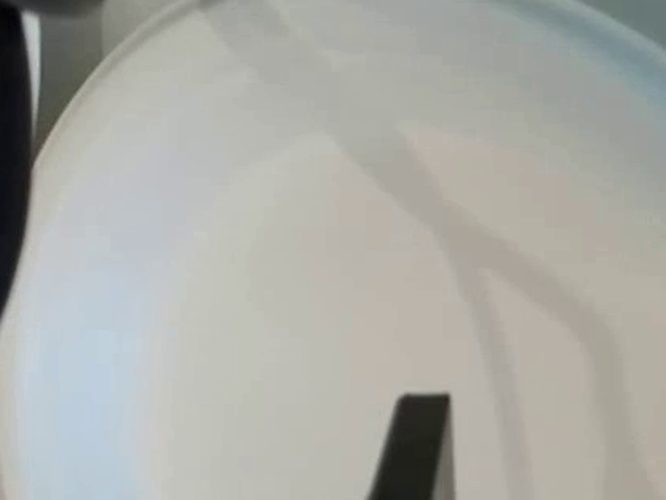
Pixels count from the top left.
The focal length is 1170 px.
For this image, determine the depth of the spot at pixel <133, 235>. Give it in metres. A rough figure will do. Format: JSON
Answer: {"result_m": 0.27}
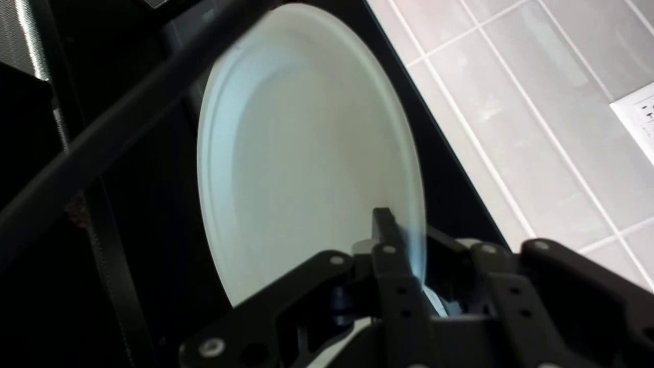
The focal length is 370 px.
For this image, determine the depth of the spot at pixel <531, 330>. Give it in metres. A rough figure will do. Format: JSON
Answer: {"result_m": 0.08}
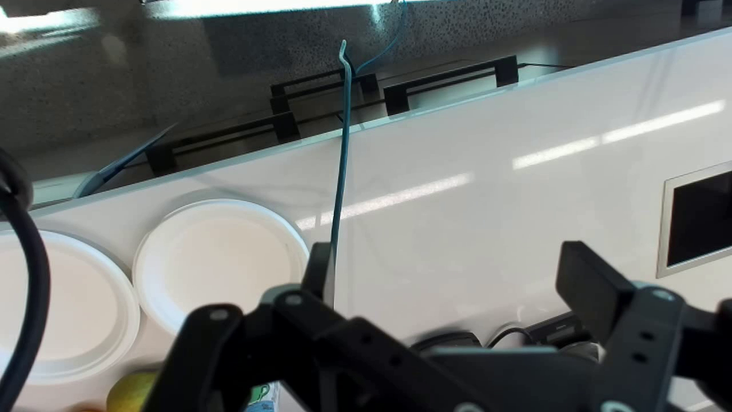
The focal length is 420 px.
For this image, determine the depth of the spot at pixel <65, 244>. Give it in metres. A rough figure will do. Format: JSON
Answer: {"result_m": 0.51}
